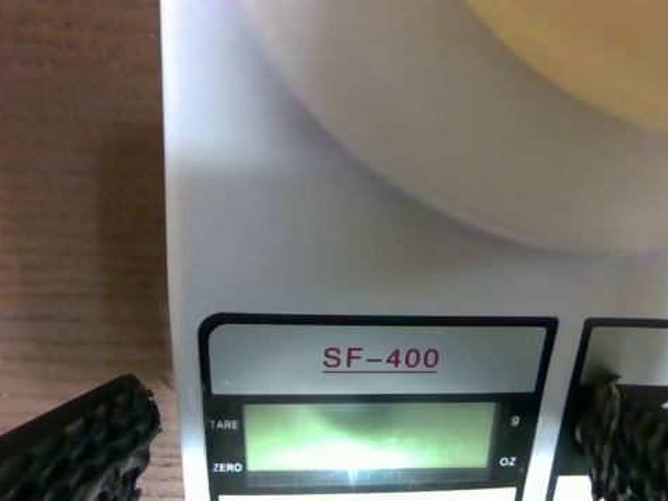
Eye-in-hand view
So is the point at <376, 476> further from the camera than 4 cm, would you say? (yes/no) Yes.
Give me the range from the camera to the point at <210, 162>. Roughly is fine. Approx. 8 cm.
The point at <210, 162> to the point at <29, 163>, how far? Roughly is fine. Approx. 5 cm.
